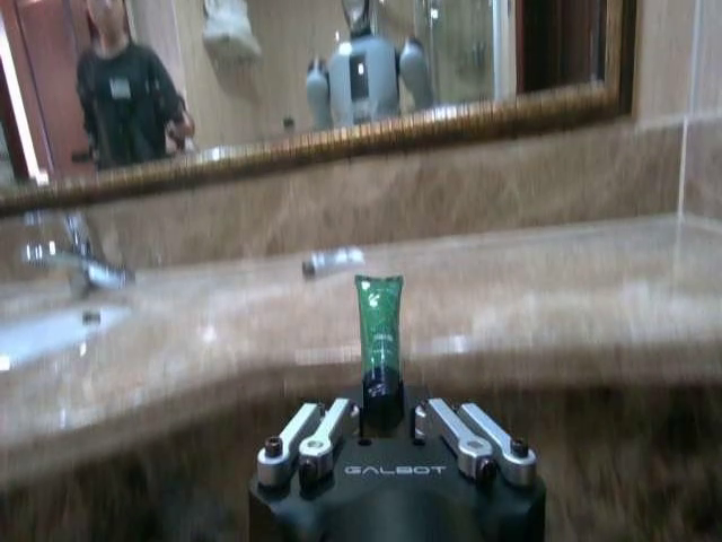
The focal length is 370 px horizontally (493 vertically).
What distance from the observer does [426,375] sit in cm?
33.8

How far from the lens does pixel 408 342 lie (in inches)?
13.72

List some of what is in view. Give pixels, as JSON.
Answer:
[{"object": "green packet", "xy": [379, 329]}]
